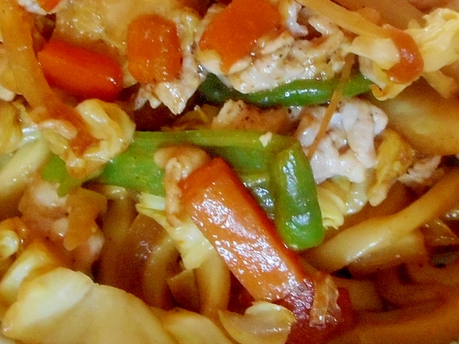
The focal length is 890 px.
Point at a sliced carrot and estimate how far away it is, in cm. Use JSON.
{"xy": [261, 257], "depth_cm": 19.0}
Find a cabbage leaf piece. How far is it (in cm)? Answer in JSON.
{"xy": [135, 335], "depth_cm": 18.1}
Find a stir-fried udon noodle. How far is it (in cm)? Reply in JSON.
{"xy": [235, 107], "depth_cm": 19.9}
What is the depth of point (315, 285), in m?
0.191
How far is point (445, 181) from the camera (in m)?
0.210
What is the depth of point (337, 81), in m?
0.197
